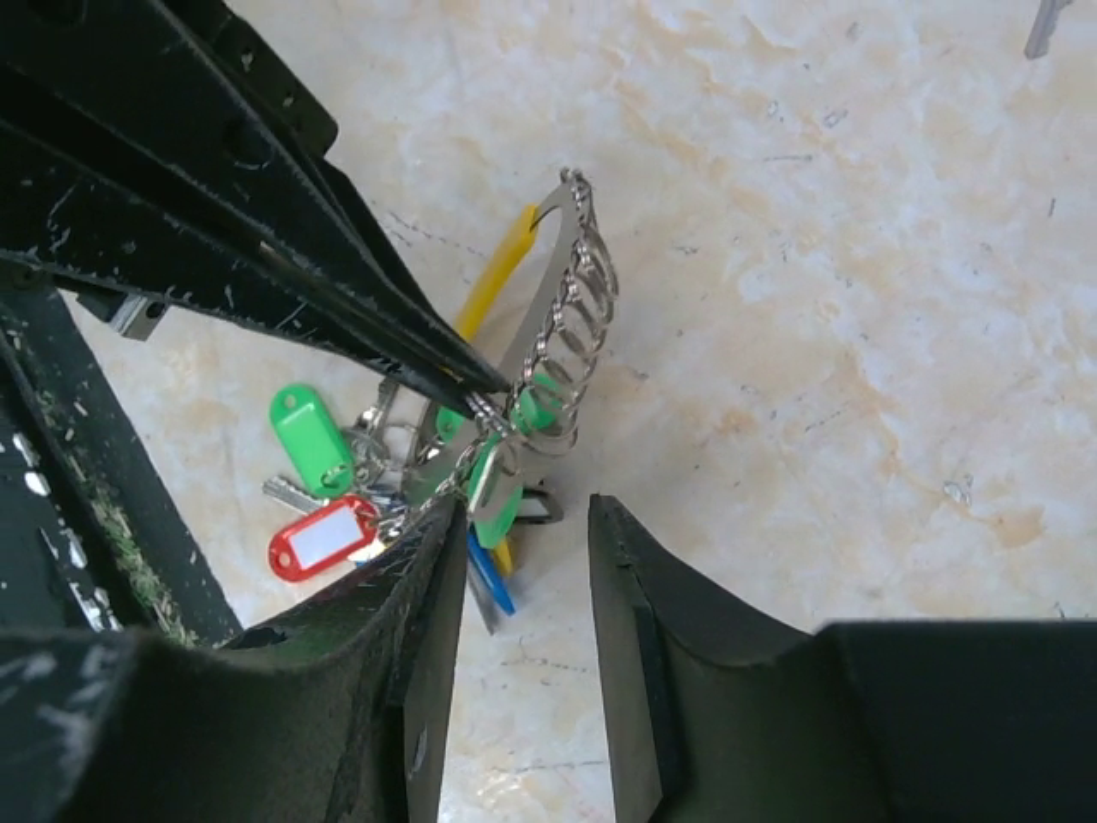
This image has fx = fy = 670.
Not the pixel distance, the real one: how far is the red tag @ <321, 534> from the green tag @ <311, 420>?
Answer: Approximately 4.5 centimeters.
